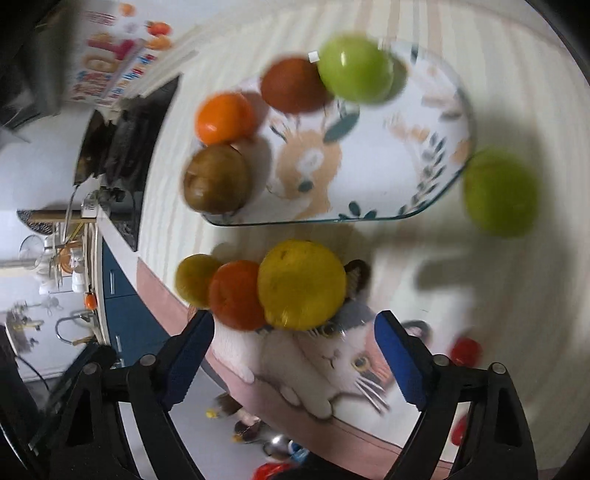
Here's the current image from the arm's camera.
The distance between the lens and the red-brown fruit seen at [293, 85] is 0.135 m.
The distance between the lens and the green apple seen at [356, 68] is 0.105 m.
In terms of distance to the camera, between the yellow fruit seen at [197, 280] and the surface at [326, 259] the larger belongs to the yellow fruit seen at [197, 280].
The straight-line distance between the yellow fruit seen at [197, 280] and the surface at [368, 236] is 0.159 m.
Seen from the camera, of the black gas stove seen at [122, 147] and the brown apple seen at [218, 184] the further one is the black gas stove.
The image puts the surface at [321, 287] at a depth of 0.135 m.
